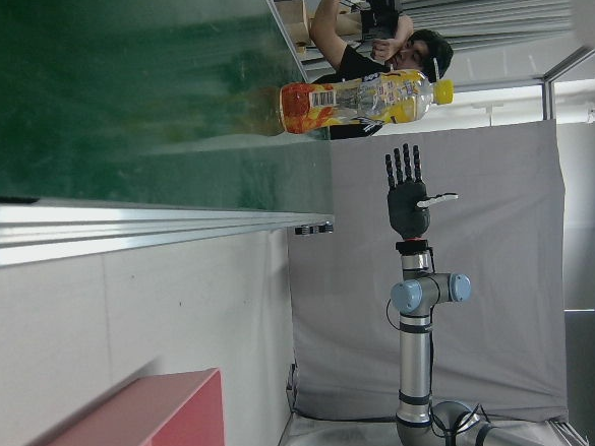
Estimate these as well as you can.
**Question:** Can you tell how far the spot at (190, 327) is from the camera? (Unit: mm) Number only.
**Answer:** 786

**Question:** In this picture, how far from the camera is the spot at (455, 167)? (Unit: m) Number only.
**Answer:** 1.594

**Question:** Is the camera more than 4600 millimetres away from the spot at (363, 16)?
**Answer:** no

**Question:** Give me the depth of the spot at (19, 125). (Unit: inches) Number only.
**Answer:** 5.7

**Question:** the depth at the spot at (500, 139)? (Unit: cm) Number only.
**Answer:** 156.9

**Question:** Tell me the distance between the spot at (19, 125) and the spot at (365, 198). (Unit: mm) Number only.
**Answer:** 1528

